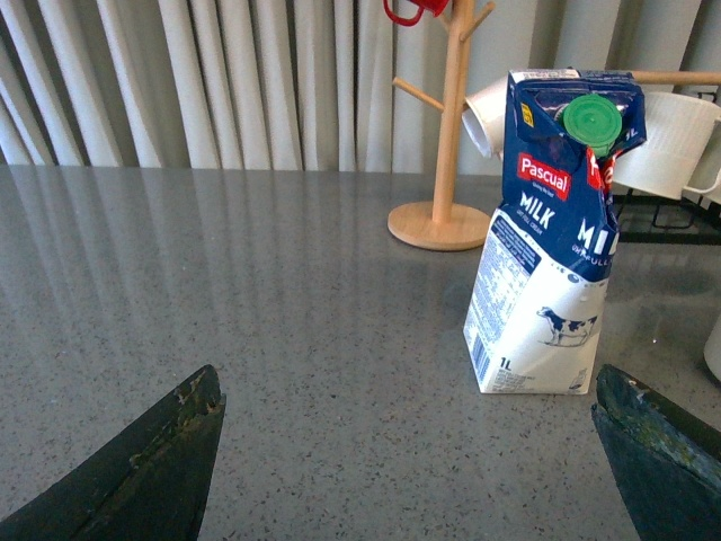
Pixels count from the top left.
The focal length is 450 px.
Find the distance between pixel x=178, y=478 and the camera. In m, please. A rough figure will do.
0.08

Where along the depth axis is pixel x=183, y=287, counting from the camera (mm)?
423

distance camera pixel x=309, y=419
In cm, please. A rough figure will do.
28

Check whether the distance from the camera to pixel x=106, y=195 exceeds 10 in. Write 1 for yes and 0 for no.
1

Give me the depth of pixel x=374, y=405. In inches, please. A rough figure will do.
12

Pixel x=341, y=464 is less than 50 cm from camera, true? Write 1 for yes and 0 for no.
1

